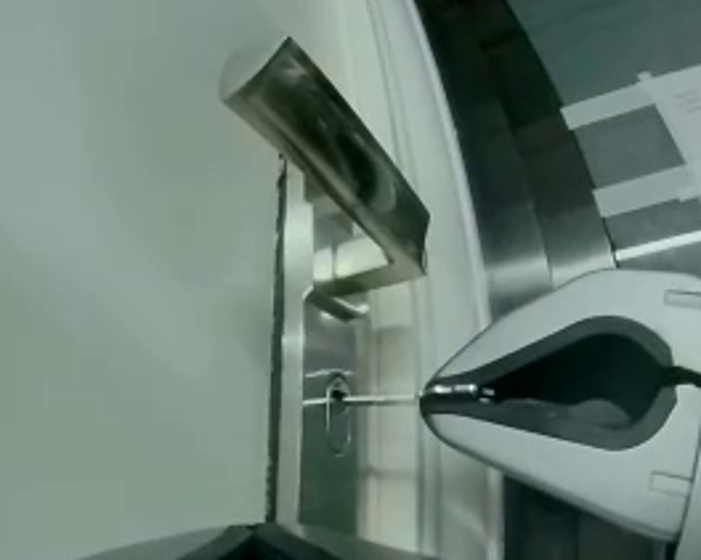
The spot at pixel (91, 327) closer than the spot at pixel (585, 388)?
yep

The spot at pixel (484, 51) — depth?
~0.813 meters

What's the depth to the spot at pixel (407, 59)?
~0.402 meters

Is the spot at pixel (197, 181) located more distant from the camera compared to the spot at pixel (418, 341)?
nope

